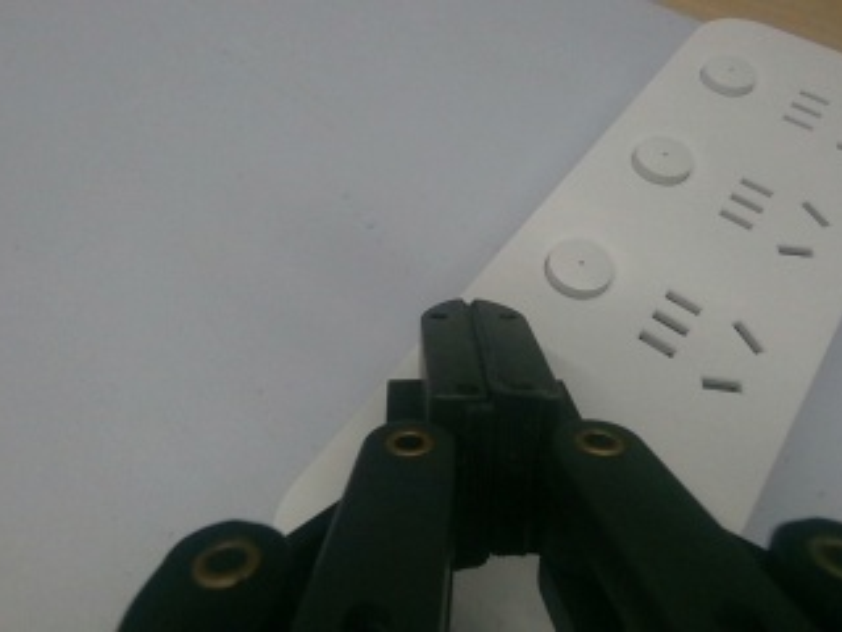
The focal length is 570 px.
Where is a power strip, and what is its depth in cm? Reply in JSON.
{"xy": [677, 269], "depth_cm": 12.5}
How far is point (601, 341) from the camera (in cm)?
11.6
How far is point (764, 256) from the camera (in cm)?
12.8
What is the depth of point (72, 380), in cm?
14.5
